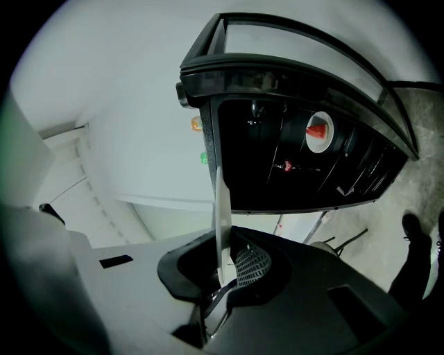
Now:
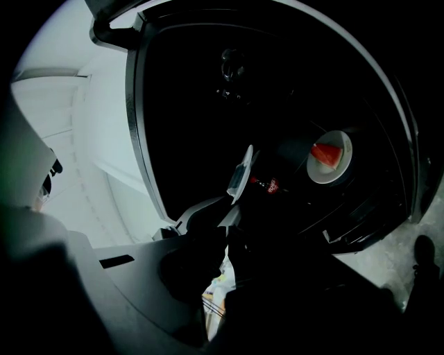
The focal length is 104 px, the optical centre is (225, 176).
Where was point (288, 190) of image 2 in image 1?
[299, 165]
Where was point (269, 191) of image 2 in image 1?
[286, 169]
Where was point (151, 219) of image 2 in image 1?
[186, 232]
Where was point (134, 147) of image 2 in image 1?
[210, 164]
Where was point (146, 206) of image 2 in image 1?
[179, 221]
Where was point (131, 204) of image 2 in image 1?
[164, 225]
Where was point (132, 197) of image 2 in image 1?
[164, 218]
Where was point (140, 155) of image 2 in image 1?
[214, 168]
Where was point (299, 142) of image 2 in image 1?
[296, 127]
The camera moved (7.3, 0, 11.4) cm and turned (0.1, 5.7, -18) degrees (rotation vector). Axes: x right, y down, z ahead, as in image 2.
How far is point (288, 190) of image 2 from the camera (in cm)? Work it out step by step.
In image 1: (299, 165)
Lens distortion: too large to triangulate
Depth by eye: about 33.4 cm
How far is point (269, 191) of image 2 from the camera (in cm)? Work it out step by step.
In image 1: (286, 169)
Lens distortion: small
Without the rotation = (286, 169) rotated by (-0.1, -5.7, 18) degrees = (272, 186)
Disparity in y = 186 - 191 = -5 px, too small to triangulate
Depth by eye: about 32.6 cm
